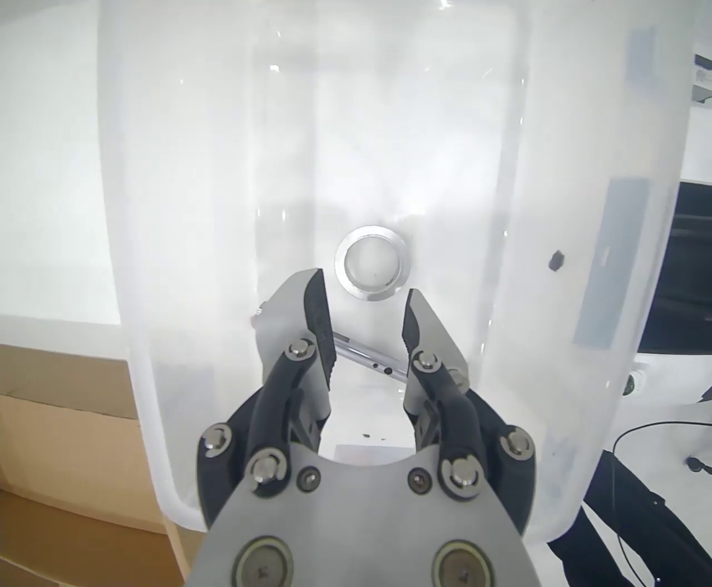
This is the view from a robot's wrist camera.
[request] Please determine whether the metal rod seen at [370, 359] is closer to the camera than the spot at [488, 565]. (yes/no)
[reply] No.
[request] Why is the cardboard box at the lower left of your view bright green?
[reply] It isn't green; the cardboard box is brown.
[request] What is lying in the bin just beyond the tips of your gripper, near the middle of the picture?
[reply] It is a round, silvery ring-shaped object with a pale center.
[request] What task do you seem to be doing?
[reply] You seem to be reaching into a clear plastic bin to pick up an item, though it's not clear which one.
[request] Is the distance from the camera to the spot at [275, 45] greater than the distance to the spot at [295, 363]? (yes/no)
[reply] Yes.
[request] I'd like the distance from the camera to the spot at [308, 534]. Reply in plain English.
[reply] The camera is 5.1 centimeters from the spot at [308, 534].
